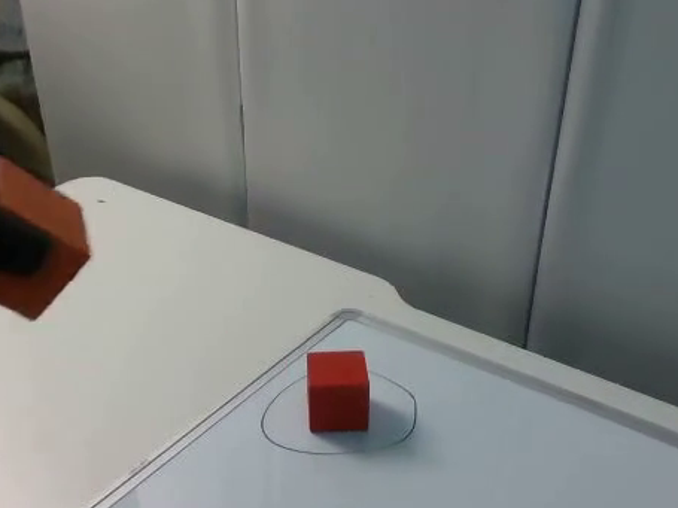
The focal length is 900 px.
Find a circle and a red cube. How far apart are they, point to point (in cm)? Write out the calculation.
Circle: at (285, 422), depth ≈ 77.9 cm
Red cube: at (339, 377), depth ≈ 74.0 cm
Gap across the image ≈ 6.0 cm
Depth gap = 77.9 - 74.0 = 3.9 cm
Distance = √(gap across the image² + depth gap²) = √(6.0² + 3.9²) = 7.2 cm
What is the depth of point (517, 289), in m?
0.936
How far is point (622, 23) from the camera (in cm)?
74.6
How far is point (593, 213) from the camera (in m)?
0.841
